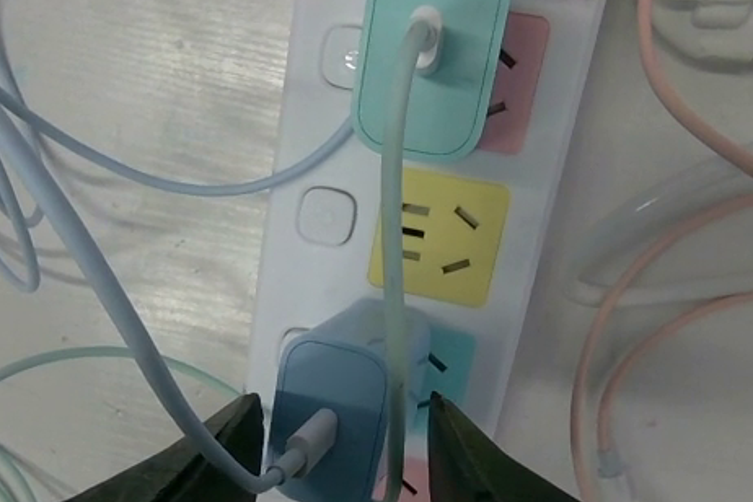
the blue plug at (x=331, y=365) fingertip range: 15mm
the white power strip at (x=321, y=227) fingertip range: 58mm
